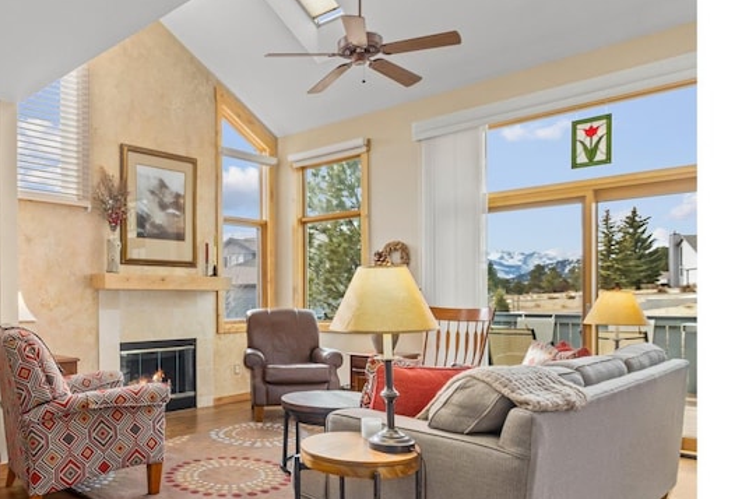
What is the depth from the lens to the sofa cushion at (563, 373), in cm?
224.2
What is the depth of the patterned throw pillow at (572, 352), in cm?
304.7
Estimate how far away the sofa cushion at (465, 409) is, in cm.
194.4
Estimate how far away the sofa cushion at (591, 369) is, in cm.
243.7
